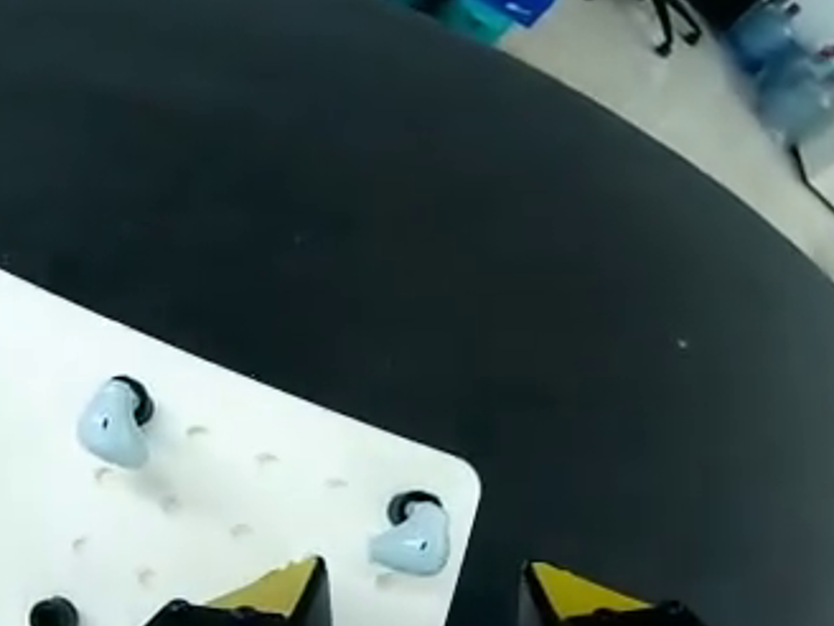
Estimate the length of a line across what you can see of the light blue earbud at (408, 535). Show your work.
True size ≈ 1.5 cm
Edges: (377, 535), (448, 535)
Apparent size = 448 − 377 = 71 px
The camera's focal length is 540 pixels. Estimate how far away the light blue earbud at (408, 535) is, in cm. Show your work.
Distance = focal length × true size / apparent size = 540 × 1.5 / 71 = 11.4 cm
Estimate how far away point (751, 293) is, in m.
0.244
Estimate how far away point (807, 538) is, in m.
0.213
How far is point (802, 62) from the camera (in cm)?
170.6
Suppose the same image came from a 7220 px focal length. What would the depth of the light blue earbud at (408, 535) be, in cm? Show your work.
Distance = focal length × true size / apparent size = 7220 × 1.5 / 71 = 152.5 cm
